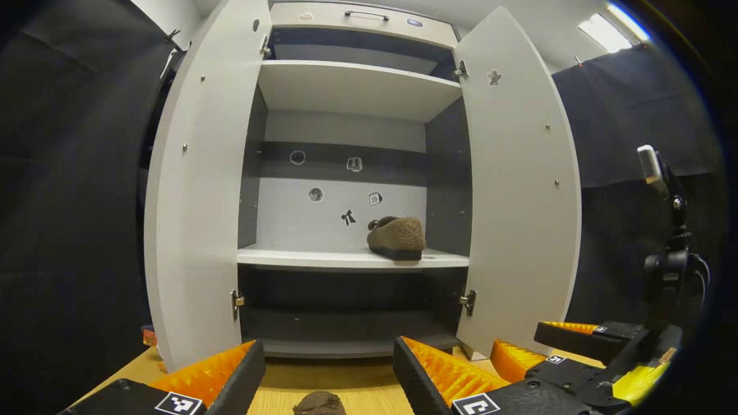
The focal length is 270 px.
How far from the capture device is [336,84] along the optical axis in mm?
568

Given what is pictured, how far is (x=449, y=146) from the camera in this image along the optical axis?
0.662m

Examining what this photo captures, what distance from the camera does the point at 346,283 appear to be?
0.702m

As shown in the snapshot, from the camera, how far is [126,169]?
576 mm

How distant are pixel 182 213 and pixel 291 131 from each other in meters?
0.551

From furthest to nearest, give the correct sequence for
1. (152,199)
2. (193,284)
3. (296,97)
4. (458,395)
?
(296,97), (193,284), (152,199), (458,395)

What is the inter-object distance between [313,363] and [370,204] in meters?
0.493

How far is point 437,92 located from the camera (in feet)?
1.936

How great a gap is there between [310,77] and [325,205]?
38.3cm

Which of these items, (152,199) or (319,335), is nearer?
(152,199)

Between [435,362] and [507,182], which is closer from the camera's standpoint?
[435,362]

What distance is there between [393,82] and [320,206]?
416mm

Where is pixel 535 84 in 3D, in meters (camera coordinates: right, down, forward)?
(0.290, -0.242, 0.334)

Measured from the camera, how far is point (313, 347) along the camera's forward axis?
0.369 meters

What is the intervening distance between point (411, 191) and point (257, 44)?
599mm

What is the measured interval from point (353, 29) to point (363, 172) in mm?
461

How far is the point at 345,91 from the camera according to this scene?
604 mm

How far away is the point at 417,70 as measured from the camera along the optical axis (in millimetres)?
715

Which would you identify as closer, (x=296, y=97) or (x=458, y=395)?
(x=458, y=395)

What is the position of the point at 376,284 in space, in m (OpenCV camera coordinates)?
(0.026, 0.250, 0.723)

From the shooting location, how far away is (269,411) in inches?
10.69

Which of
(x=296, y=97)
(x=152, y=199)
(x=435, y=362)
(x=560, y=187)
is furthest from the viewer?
(x=296, y=97)

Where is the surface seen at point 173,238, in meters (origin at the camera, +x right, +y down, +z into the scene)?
(-0.167, 0.027, 0.180)
